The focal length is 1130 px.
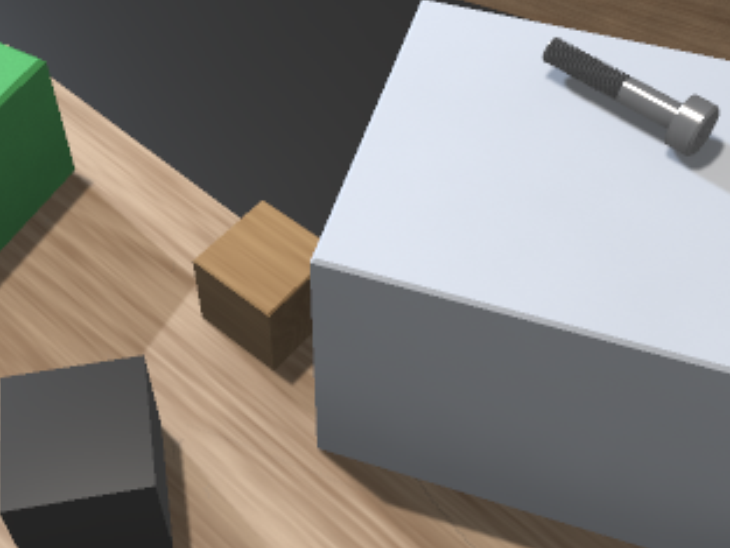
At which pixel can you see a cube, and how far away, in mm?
(260, 283), 268 mm

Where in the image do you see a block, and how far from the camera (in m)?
[82,465], 0.233 m

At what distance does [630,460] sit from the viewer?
9.11 inches

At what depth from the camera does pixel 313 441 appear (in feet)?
0.892

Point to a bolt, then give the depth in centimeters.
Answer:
(640, 99), 22.6 centimeters

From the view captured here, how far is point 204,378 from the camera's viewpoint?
11.08 inches

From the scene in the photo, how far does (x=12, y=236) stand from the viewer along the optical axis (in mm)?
304

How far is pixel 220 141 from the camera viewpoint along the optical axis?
1.082 feet

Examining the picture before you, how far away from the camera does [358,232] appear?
8.48 inches

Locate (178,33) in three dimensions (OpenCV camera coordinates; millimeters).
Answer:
(-60, -77, 357)

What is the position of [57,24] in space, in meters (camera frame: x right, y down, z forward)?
(-0.100, -0.081, 0.360)

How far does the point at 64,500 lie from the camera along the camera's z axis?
0.228m

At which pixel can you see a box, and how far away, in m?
(614, 292), 0.208 m

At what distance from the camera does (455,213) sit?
218 millimetres
